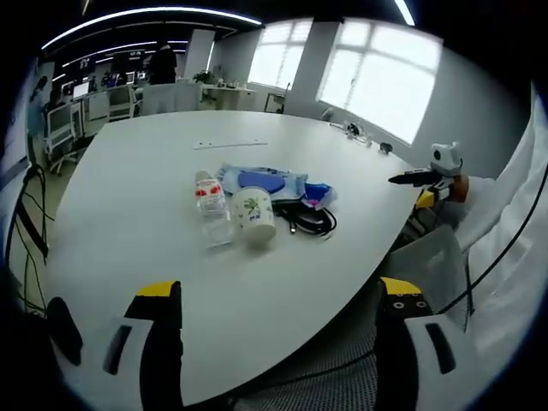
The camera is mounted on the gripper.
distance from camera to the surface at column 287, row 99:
308.0 cm
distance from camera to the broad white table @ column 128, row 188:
30.6 cm
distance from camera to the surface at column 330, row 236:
36.1 cm
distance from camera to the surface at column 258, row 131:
80.0 cm
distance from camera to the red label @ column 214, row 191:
29.3 cm
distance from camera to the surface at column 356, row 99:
218.6 cm
